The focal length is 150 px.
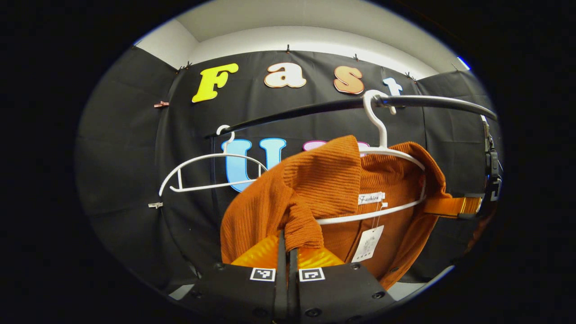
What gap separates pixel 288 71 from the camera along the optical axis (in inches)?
27.93

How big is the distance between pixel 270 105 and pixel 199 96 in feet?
1.58

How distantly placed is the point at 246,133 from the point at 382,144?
2.085ft

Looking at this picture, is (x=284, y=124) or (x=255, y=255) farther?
(x=284, y=124)

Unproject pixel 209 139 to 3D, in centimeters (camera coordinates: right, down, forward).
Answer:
(-28.1, -10.0, 46.0)

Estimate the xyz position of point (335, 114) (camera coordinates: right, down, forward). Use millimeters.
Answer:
(254, -294, 696)

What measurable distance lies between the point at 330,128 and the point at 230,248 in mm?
709

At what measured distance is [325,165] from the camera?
0.431 ft

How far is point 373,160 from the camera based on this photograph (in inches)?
7.11

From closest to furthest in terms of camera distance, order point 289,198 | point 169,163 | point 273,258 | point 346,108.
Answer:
point 273,258, point 289,198, point 346,108, point 169,163

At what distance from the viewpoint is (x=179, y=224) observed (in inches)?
26.60

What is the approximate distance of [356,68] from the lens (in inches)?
27.82

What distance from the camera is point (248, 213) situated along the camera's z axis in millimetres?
132

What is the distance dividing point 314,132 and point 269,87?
1.292ft

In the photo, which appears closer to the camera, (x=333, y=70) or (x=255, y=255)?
(x=255, y=255)

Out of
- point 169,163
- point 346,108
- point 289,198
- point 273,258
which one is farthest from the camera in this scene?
point 169,163

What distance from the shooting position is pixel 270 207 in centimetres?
12.8

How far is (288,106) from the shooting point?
0.71 m

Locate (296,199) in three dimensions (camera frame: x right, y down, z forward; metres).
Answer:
(0.009, 0.038, 0.131)

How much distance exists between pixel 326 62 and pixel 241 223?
1066 mm

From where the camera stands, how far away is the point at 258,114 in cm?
71.1

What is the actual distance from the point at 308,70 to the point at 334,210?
926 millimetres

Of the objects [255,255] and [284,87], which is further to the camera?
[284,87]
